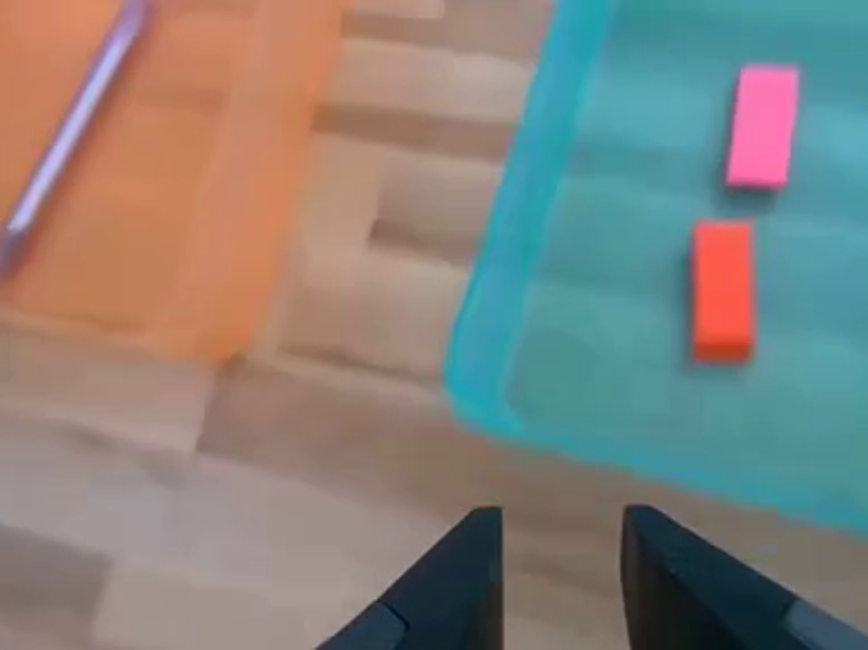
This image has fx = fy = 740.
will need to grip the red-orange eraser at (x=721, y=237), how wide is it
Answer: 0.8 inches
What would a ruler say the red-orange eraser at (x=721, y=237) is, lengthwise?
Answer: 2.0 inches
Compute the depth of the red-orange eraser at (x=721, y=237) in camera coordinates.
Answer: 10.4 inches
